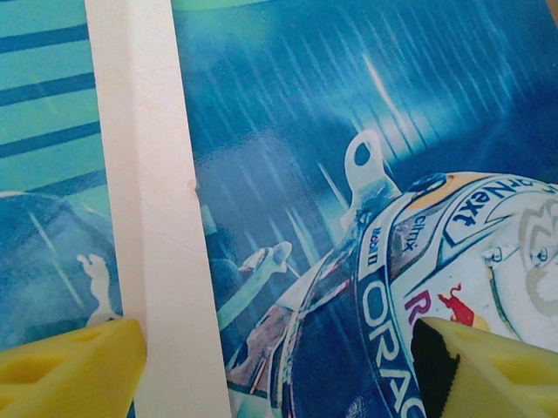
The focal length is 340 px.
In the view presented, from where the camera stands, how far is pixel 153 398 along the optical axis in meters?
0.092

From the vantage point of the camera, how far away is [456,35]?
0.140m

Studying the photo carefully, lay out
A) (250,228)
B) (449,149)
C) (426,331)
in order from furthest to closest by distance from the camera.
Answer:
(449,149) > (250,228) > (426,331)

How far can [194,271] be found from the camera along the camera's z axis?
0.098 m

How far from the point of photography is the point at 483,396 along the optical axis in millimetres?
62

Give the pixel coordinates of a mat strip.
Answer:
(153, 174)

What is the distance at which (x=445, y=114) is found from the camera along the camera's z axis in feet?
0.435

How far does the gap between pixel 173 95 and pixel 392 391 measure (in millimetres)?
117

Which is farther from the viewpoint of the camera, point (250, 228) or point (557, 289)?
point (557, 289)

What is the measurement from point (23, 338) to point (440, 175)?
140 millimetres

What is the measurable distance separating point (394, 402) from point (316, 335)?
0.115ft

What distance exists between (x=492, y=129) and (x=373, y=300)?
0.288ft

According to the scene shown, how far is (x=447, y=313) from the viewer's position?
0.395 ft

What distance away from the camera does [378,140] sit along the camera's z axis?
123 mm

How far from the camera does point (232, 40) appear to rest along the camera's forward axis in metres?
0.113

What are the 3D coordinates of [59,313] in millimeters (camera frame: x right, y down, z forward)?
(-56, 27, 89)

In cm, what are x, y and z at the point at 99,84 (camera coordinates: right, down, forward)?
(-5.1, -3.7, 9.9)

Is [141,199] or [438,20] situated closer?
[141,199]
